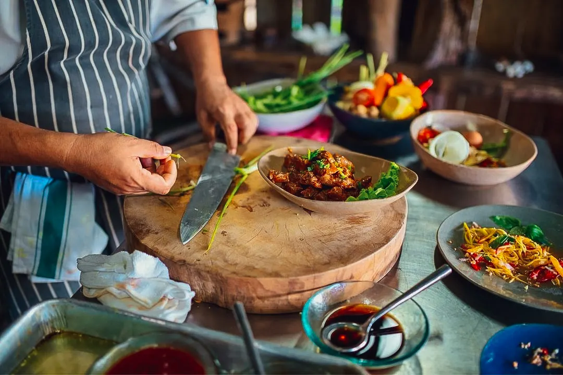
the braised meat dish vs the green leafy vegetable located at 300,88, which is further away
green leafy vegetable

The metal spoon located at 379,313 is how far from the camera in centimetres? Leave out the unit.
96.9

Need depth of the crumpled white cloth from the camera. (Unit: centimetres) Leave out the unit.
100.0

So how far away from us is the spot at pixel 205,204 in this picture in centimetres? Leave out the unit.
115.1

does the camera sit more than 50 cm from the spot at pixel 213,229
yep

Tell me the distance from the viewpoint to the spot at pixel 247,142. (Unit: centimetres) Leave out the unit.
138.0

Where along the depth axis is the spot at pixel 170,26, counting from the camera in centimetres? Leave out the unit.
141.9

